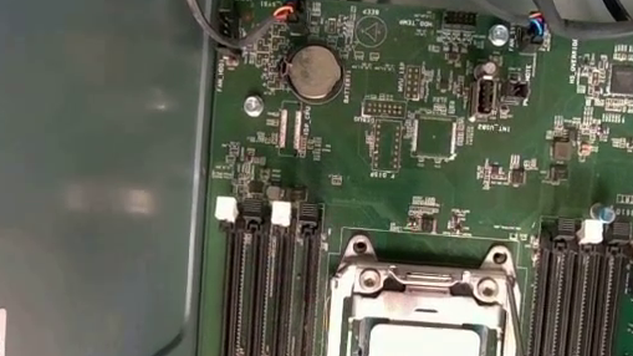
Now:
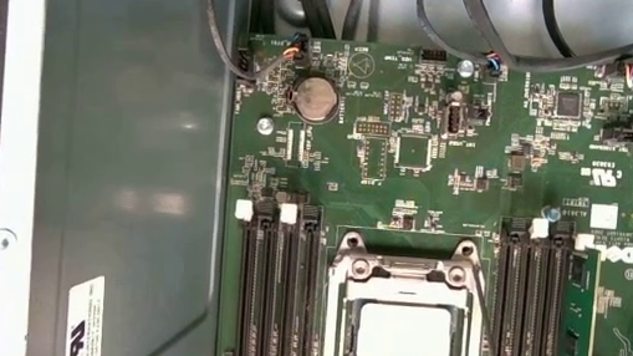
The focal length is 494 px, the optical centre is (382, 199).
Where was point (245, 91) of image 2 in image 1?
[229, 63]
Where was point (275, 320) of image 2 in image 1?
[266, 342]
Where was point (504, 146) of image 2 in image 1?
[545, 130]
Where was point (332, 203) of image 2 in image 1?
[335, 200]
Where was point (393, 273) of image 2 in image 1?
[409, 286]
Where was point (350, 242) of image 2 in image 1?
[356, 247]
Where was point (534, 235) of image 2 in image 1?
[584, 241]
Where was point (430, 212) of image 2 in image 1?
[455, 211]
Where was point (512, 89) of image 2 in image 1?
[556, 60]
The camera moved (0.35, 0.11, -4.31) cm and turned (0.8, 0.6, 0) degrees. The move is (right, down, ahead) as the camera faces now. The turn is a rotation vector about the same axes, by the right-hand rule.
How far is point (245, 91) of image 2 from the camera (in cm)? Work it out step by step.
Match in image 1: (229, 63)
Lens distortion: small
Corrected for the turn = (229, 63) rotated by (-0.8, -0.6, 0) degrees = (224, 70)
Parallax in x = 224 - 245 = -21 px
Pixels from centre = 224 - 382 = -158 px
Depth = (focal length × move right - pixels from centre × move ahead) / parallax = (494 × 0.35 - (-158) × (-4.31)) / (-21) = (172.9 - 680.98) / (-21) = -508.08 / (-21) = 24.2 cm
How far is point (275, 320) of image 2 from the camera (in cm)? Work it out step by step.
Match in image 1: (266, 342)
Lens distortion: small
Corrected for the turn = (266, 342) rotated by (-0.8, -0.6, 0) degrees = (260, 350)
Parallax in y = 350 - 320 = 30 px
Pixels from centre = 350 - 199 = 151 px
Depth = (focal length × move down - pixels from centre × move ahead) / parallax = (494 × 0.11 - 151 × (-4.31)) / 30 = (54.34 - (-650.81)) / 30 = 705.15 / 30 = 23.5 cm
